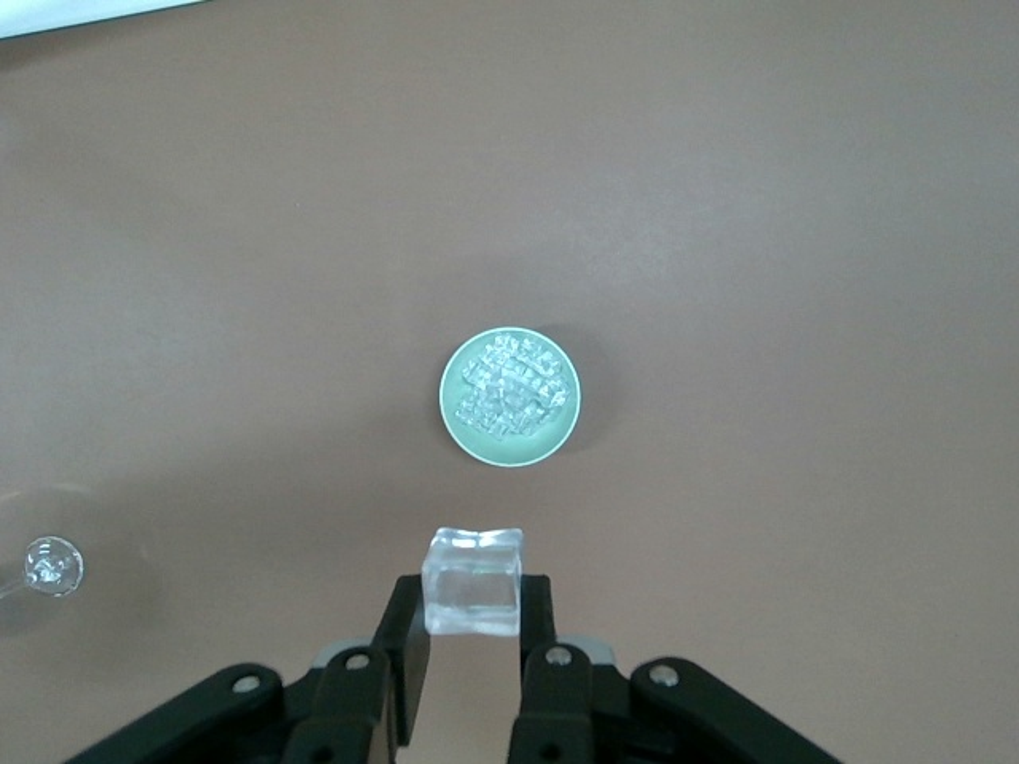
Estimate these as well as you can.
> Set down on a tray, which would leave less free space on it, the ice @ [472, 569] or the pale green bowl @ [518, 449]?
the pale green bowl
> Suppose a gap were cut just big enough for the pale green bowl @ [518, 449] to drop through. Could the ice be dropped through it?
yes
